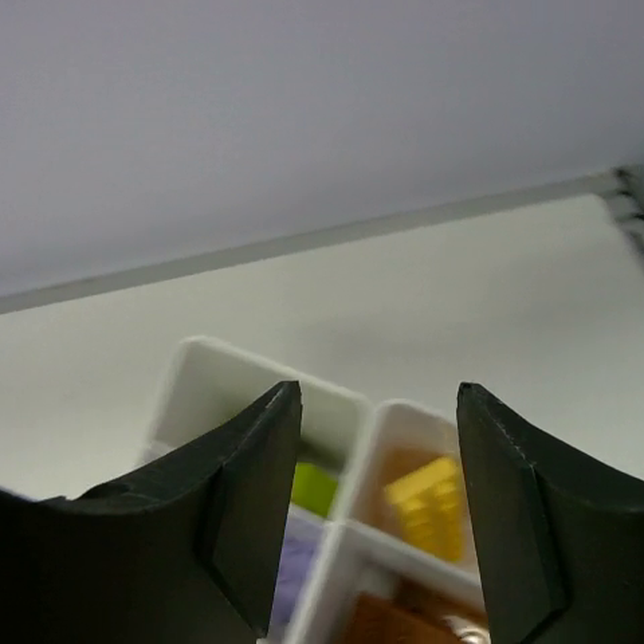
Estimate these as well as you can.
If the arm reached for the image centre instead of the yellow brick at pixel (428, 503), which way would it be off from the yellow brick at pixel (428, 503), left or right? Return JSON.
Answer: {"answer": "left"}
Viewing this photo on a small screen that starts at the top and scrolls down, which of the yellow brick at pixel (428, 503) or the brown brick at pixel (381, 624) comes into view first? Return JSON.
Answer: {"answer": "the yellow brick"}
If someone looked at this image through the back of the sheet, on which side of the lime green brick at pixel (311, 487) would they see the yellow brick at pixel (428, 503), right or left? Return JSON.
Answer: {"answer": "left"}
